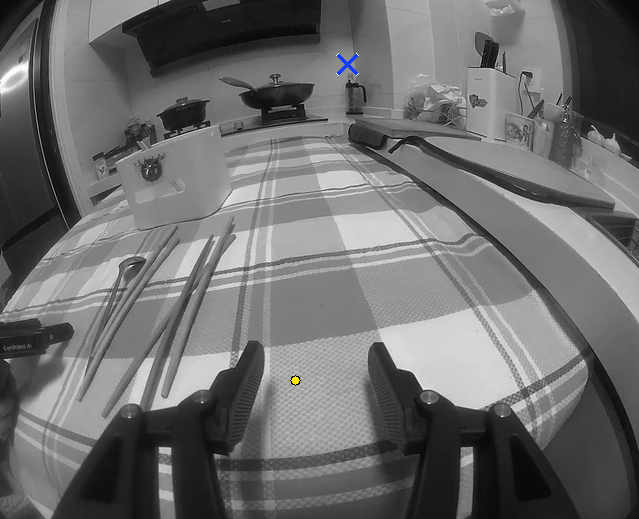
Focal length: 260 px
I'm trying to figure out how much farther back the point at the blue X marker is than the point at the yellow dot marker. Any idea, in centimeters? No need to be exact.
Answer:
About 95 cm.
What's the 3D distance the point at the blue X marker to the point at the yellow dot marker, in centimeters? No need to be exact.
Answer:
About 148 cm.
